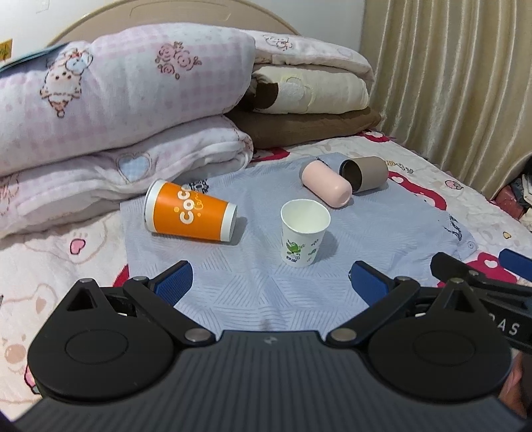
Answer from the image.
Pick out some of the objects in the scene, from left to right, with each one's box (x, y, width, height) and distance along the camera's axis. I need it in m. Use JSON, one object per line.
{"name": "folded pink quilt", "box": [0, 23, 255, 153], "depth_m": 0.337}
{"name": "blue cloth", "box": [121, 158, 356, 179], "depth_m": 0.325}
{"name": "orange paper cup", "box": [144, 180, 93, 62], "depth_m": 0.345}
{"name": "brown pillow", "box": [225, 107, 156, 42], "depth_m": 0.688}
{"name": "cream folded blanket", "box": [246, 64, 123, 50], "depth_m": 0.680}
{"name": "white paper cup", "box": [281, 199, 50, 69], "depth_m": 0.354}
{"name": "pink cup", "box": [300, 160, 52, 48], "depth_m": 0.462}
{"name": "brown cup", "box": [339, 156, 50, 37], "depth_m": 0.498}

